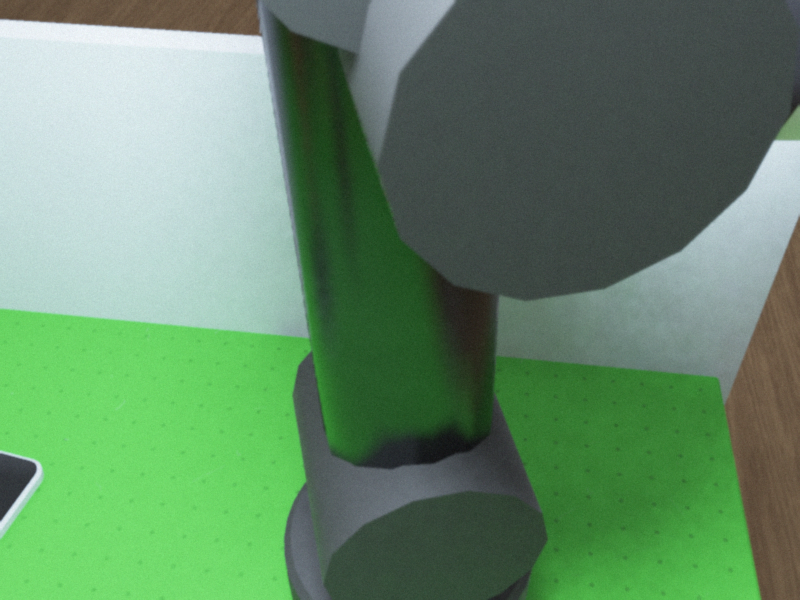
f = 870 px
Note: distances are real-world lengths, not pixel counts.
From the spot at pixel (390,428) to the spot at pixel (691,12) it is 20 cm.
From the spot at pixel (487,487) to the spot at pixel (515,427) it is 20 cm.
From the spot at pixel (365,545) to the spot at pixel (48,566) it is 22 cm.
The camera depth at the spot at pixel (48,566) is 48 cm.
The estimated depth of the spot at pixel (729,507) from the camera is 51 cm.
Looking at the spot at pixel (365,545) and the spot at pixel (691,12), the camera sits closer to the spot at pixel (691,12).
